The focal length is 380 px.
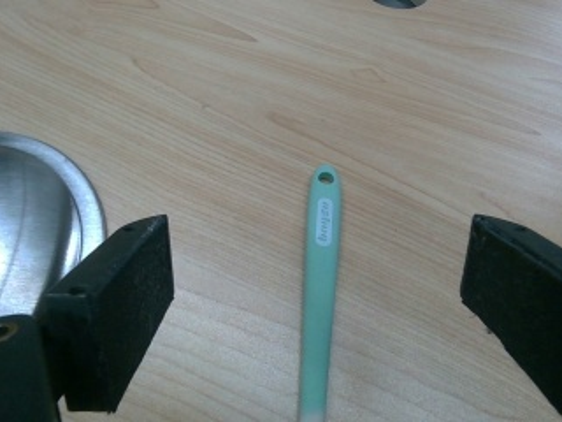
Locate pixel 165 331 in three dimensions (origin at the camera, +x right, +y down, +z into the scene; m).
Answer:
(-0.045, 0.047, 0.149)

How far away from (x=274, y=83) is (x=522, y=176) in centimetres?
14.3

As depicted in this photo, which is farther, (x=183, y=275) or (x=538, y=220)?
(x=538, y=220)

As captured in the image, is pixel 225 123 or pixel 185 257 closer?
pixel 185 257

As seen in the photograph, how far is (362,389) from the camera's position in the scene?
0.14m

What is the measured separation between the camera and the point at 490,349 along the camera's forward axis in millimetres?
152

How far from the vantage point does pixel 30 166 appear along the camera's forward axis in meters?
0.18

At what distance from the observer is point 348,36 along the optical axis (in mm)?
246

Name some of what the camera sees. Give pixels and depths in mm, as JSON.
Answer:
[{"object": "table", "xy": [406, 106], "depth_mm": 217}, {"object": "green handle", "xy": [320, 264], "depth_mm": 161}]

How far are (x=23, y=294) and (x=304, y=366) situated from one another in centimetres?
11.4

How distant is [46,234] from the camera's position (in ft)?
0.54

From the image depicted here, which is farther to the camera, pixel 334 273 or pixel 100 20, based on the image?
pixel 100 20

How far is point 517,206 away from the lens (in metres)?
0.19

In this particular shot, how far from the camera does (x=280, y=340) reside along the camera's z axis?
0.492 feet

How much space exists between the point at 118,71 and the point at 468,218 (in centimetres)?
20.5

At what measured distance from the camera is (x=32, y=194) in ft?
0.57

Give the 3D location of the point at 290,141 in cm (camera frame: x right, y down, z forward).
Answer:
(0.5, -3.6, 20.0)

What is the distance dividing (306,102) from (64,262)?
0.14 meters
